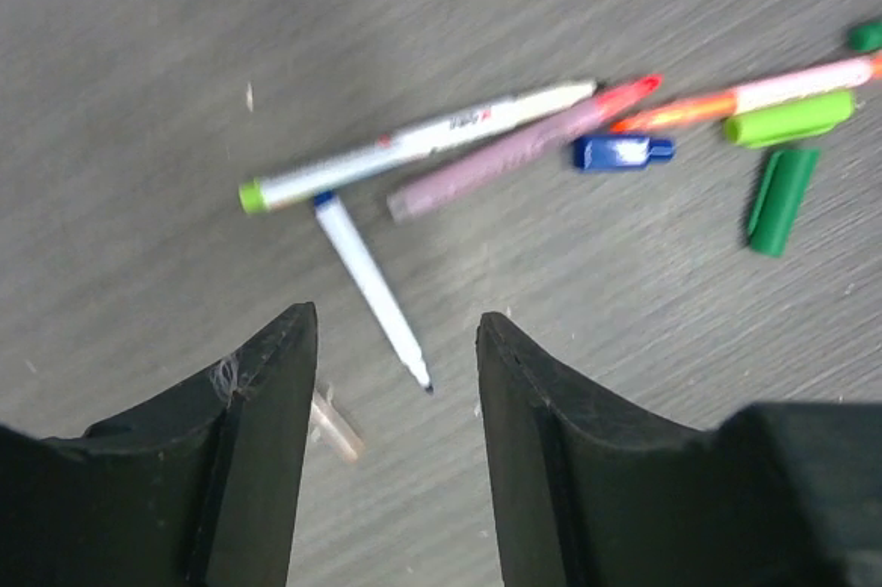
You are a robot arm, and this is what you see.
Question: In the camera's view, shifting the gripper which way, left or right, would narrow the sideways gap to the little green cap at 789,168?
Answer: Right

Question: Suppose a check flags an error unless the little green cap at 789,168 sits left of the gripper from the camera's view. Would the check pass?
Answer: No

